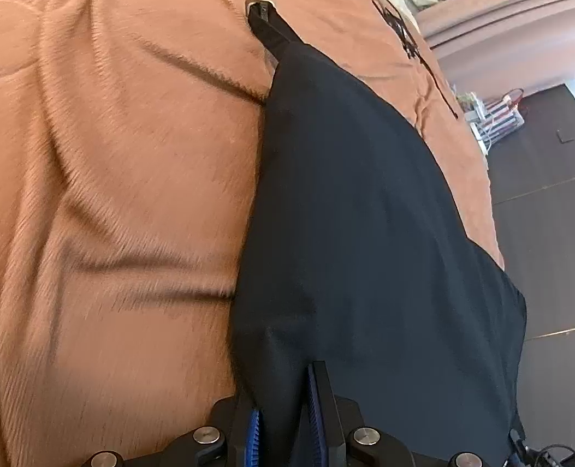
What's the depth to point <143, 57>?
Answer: Looks like 11.3 cm.
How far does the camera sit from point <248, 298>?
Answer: Estimated at 10.7 cm.
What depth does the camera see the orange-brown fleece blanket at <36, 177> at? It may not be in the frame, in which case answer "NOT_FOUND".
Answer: The depth is 7.1 cm.
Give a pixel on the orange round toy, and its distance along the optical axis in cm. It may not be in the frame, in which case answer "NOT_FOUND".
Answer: NOT_FOUND
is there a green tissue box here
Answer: no
